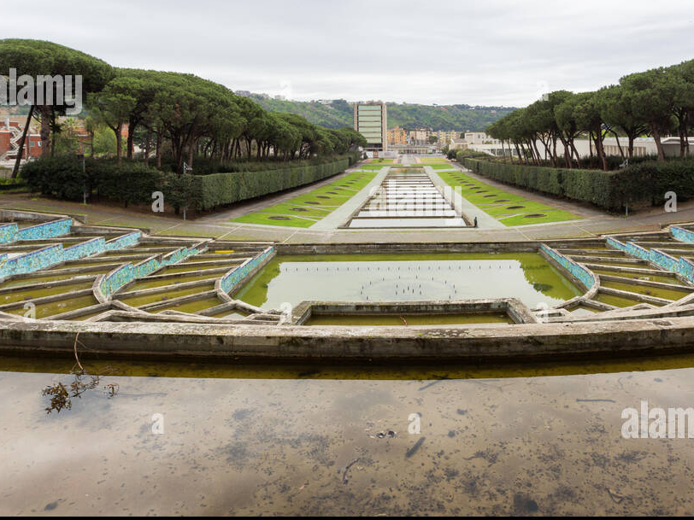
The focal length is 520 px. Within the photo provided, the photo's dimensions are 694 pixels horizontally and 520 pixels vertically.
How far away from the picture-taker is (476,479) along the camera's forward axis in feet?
15.8

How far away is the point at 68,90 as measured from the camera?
35940mm

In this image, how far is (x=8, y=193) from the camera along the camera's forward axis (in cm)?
3914

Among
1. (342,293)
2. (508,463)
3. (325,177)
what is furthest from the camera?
(325,177)

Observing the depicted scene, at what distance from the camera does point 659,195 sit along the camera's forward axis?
92.8ft

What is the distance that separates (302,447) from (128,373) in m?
3.74

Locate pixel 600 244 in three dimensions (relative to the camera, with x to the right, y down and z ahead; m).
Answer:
(10.95, -0.65, 21.23)

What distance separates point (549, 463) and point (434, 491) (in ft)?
4.09

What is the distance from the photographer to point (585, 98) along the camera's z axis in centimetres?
3918

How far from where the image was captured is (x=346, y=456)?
540cm

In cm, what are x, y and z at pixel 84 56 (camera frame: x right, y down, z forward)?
(-1712, -1348, 3653)

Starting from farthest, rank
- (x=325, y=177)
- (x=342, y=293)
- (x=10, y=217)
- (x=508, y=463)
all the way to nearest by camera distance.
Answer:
(x=325, y=177)
(x=10, y=217)
(x=342, y=293)
(x=508, y=463)

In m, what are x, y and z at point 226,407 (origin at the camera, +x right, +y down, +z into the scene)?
(-1.46, 1.84, 6.83)

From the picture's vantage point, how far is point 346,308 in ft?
40.8

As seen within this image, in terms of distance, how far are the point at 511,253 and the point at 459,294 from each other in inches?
291

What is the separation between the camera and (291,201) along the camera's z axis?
41.9 metres

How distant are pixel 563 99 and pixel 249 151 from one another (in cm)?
3186

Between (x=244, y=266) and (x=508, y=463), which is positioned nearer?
(x=508, y=463)

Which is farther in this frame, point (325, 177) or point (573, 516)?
point (325, 177)

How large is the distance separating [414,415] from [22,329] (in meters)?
6.63

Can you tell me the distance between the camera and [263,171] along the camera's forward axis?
43.2 metres

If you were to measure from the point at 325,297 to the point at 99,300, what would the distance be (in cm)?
565

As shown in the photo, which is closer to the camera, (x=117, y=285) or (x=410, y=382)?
(x=410, y=382)
